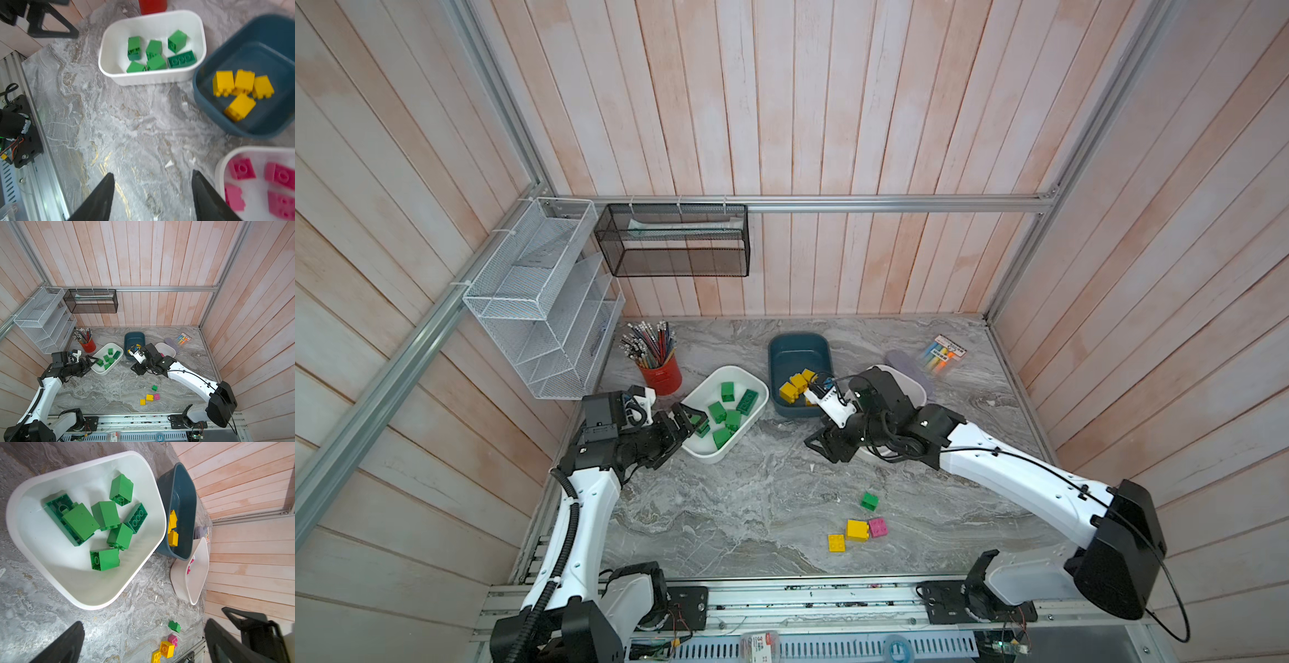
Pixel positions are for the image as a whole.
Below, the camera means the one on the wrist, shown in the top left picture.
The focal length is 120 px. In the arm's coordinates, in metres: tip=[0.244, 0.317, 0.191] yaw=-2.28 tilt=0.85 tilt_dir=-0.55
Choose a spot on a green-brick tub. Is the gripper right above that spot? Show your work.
Green-brick tub: at (150, 78)
Spot straight below the gripper: (165, 166)
Error right in the picture ≈ -0.021 m
Error up in the picture ≈ 0.173 m
Picture right, in the arm's axes = (cos(yaw), sin(yaw)) = (cos(-2.28), sin(-2.28)) = (-0.651, -0.759)
Picture up, in the arm's axes = (-sin(yaw), cos(yaw)) = (0.759, -0.651)
Move = error right · picture right + error up · picture up = -0.021 · (-0.651, -0.759) + 0.173 · (0.759, -0.651) = (0.145, -0.097) m
New position = tip + move = (0.244, 0.317) + (0.145, -0.097) = (0.389, 0.220) m
Length of the move = √(0.145² + (-0.097)²) = 0.174 m
Lined up (within 0.02 m)? 0.174 ≥ 0.02, so no
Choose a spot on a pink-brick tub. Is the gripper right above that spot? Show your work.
Pink-brick tub: at (270, 149)
Spot straight below the gripper: (165, 166)
Error right in the picture ≈ 0.161 m
Error up in the picture ≈ 0.025 m
Picture right, in the arm's axes = (cos(yaw), sin(yaw)) = (cos(-2.28), sin(-2.28)) = (-0.651, -0.759)
Picture up, in the arm's axes = (-sin(yaw), cos(yaw)) = (0.759, -0.651)
Move = error right · picture right + error up · picture up = 0.161 · (-0.651, -0.759) + 0.025 · (0.759, -0.651) = (-0.086, -0.138) m
New position = tip + move = (0.244, 0.317) + (-0.086, -0.138) = (0.158, 0.179) m
Length of the move = √((-0.086)² + (-0.138)²) = 0.163 m
Lined up (within 0.02 m)? 0.163 ≥ 0.02, so no
